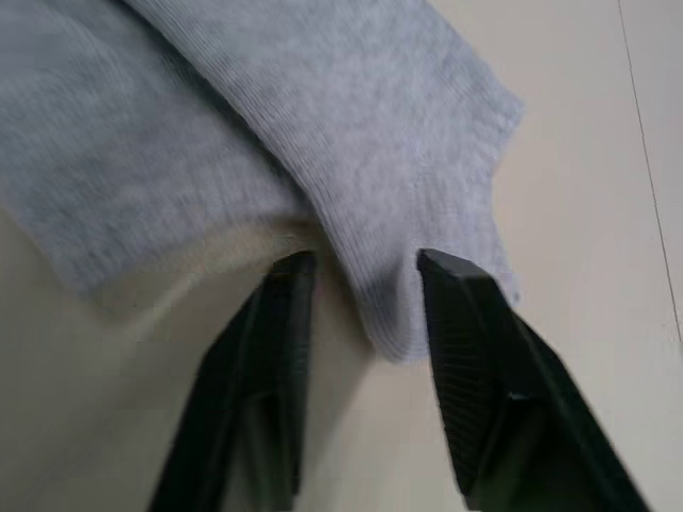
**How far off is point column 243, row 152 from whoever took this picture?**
9.0 cm.

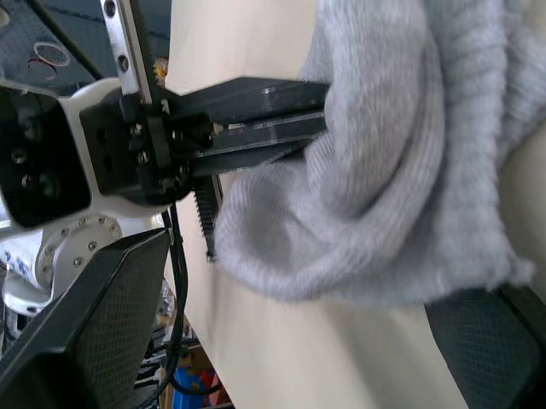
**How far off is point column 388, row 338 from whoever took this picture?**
10.2 cm.

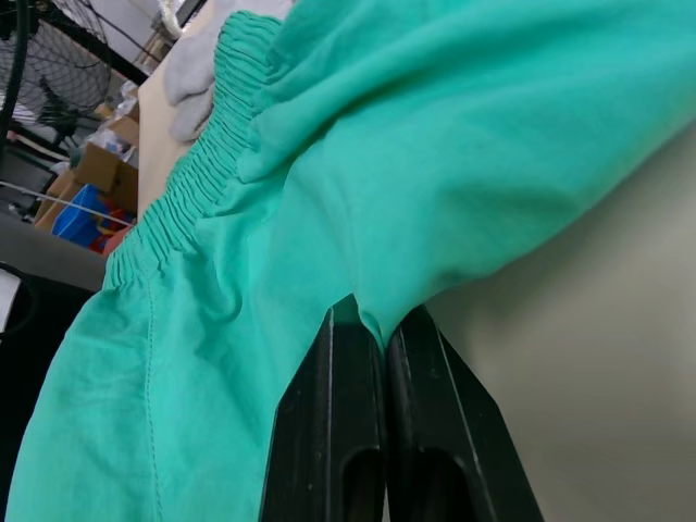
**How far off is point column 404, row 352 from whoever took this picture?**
6.7 cm.

